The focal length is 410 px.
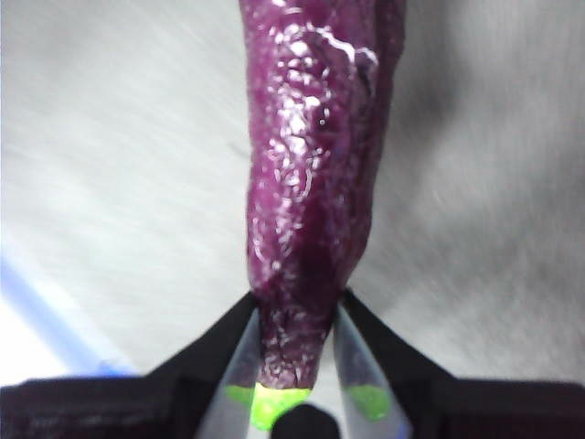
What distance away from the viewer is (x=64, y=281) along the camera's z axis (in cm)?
18.6

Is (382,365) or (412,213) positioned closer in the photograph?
(382,365)

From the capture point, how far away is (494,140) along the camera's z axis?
14.3 cm

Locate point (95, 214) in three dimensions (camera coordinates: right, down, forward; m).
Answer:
(-0.088, -0.001, 0.178)

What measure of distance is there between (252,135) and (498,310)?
4.39 inches

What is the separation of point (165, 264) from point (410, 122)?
0.373ft

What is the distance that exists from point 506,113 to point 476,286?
0.202 feet

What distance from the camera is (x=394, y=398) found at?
0.075m

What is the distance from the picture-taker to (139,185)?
172 mm

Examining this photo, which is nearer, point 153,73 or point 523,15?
point 523,15

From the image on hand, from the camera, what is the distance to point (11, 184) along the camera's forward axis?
0.184 meters

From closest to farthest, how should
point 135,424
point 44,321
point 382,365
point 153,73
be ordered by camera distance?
point 135,424 → point 382,365 → point 153,73 → point 44,321

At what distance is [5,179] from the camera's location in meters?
0.184

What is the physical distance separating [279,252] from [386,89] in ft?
0.151

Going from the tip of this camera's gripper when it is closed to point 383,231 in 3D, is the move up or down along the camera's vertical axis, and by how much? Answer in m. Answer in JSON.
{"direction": "up", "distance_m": 0.021}

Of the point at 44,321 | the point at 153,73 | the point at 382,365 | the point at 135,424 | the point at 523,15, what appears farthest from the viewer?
the point at 44,321

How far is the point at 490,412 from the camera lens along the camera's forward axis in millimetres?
54

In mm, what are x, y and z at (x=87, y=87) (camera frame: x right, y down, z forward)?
(-87, -54, 170)

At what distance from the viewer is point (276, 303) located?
0.360 feet

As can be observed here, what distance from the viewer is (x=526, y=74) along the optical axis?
0.453ft

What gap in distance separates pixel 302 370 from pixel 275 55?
87 mm

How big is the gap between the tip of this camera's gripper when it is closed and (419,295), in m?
0.050

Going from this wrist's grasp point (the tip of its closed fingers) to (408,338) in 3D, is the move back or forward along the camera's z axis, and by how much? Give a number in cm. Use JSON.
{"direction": "forward", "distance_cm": 2.4}

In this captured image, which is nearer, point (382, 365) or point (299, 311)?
point (382, 365)

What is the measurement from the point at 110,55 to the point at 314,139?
11.9 centimetres

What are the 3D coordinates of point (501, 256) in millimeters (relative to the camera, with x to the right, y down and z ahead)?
(72, 14, 148)

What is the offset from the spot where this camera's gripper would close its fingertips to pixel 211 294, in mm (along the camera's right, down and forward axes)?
(-37, 6, 38)
